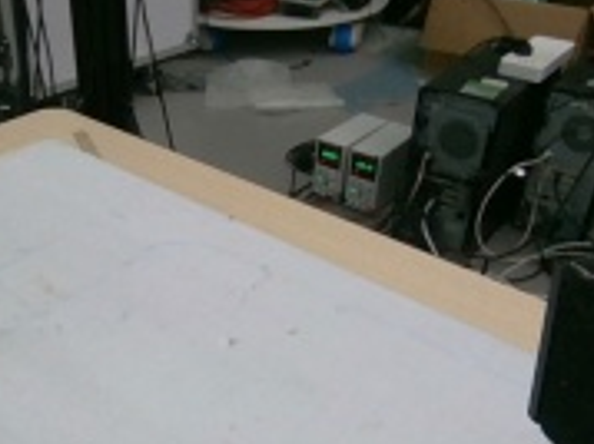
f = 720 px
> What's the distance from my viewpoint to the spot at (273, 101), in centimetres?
I'd say 246.9 centimetres.
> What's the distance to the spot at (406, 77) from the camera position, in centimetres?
Somewhere near 271.3 centimetres.
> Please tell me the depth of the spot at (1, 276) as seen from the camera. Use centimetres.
Maybe 39.3 centimetres.
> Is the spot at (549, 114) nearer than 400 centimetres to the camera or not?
Yes
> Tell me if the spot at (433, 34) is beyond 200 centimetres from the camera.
Yes
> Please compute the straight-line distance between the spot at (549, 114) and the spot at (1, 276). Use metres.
It's about 1.462 metres.
